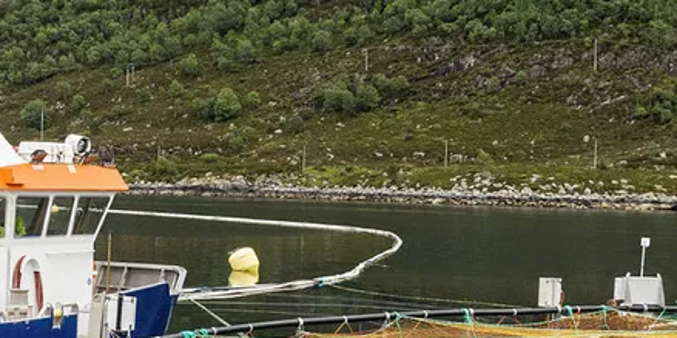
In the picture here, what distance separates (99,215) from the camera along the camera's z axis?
20047 millimetres

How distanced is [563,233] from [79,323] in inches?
2430

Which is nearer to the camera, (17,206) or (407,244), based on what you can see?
(17,206)

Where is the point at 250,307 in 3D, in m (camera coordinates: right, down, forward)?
(-2.41, 3.80, 36.58)

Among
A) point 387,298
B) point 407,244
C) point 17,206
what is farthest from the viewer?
point 407,244

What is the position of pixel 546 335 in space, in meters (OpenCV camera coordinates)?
(3.30, 2.65, 21.41)

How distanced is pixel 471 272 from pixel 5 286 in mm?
34038

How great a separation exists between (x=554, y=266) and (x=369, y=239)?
14.4 m

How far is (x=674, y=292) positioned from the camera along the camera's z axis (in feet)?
148

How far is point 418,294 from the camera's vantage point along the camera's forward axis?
137ft

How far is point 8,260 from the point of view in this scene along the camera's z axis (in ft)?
59.4

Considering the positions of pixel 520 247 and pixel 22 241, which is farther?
pixel 520 247

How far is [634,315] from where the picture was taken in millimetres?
23892

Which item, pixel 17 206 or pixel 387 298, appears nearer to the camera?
pixel 17 206

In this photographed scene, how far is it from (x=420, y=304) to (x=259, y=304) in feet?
15.5

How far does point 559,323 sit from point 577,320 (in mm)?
600

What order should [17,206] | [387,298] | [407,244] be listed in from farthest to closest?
[407,244] → [387,298] → [17,206]

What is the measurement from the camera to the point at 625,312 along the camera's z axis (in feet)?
81.7

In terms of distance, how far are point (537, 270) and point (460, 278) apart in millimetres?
5633

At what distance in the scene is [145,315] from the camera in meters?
21.1

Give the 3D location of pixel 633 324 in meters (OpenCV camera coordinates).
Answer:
(5.35, 2.84, 24.58)

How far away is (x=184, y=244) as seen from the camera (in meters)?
60.0

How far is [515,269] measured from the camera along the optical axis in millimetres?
52739
